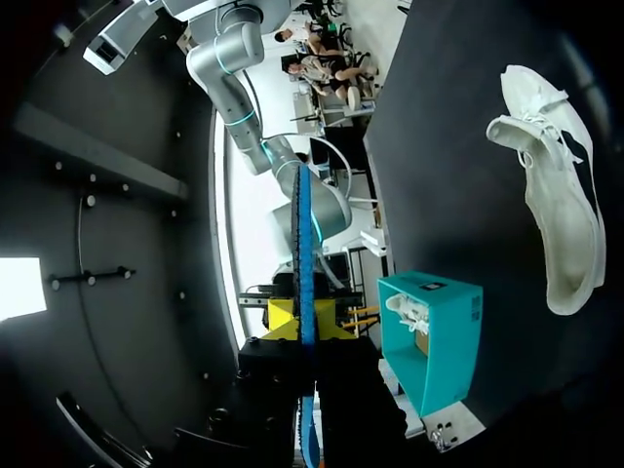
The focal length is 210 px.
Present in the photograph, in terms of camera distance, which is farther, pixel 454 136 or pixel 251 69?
pixel 251 69

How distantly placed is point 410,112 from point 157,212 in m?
3.17

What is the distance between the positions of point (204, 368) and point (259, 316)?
1.45 meters

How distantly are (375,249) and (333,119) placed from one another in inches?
80.41

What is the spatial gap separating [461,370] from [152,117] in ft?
12.88

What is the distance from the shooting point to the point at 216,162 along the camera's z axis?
2.99 metres

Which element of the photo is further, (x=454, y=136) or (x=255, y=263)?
(x=255, y=263)

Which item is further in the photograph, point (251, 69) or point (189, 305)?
point (251, 69)

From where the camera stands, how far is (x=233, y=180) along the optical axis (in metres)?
3.30

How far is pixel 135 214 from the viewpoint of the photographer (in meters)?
1.89

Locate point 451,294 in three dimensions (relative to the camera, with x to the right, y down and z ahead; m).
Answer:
(0.277, 0.109, 0.322)

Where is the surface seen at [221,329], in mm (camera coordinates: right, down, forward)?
(-1424, 1454, 2887)

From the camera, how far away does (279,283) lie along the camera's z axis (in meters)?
0.23

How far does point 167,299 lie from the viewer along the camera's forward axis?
2.33 metres

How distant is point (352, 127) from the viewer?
1.96 metres

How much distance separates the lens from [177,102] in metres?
2.66

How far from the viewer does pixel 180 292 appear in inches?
106.10
